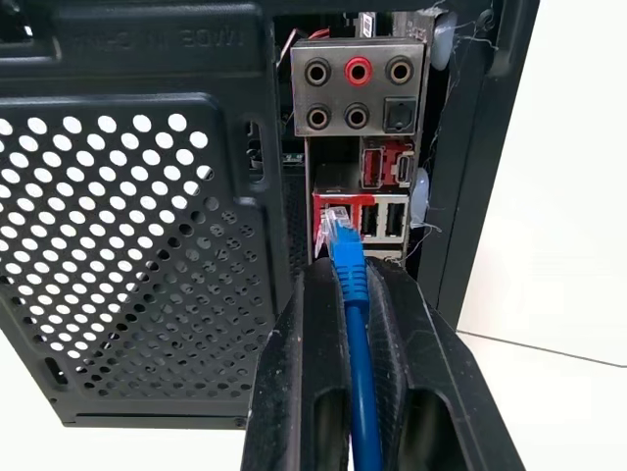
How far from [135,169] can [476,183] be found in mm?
106

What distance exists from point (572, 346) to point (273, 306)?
0.201 m

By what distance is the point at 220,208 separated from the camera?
12.7 centimetres

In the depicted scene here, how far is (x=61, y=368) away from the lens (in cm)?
17.2

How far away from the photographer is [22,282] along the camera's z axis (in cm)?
14.4

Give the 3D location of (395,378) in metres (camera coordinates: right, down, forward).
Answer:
(0.014, 0.022, 0.061)

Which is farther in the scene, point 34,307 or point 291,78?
point 34,307

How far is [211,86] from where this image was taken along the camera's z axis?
0.107m

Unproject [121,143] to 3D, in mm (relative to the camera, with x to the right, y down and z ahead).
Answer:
(-56, -27, 114)

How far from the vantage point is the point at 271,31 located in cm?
10.0

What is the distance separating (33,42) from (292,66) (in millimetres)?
68

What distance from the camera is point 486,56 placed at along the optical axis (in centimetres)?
10.1

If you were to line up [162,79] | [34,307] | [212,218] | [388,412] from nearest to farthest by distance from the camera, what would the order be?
[388,412]
[162,79]
[212,218]
[34,307]

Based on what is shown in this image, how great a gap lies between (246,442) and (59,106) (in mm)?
105

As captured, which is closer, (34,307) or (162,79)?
(162,79)

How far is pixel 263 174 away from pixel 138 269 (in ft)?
0.199

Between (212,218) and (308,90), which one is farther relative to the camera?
(212,218)

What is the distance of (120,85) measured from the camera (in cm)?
10.6

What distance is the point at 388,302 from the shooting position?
0.072 m

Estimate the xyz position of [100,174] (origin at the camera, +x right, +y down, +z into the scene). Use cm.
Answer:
(-6.5, -1.9, 12.0)

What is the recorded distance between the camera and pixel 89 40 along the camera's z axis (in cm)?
10.0

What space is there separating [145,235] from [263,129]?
0.187 ft

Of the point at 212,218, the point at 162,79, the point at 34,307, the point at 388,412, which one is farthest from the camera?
the point at 34,307
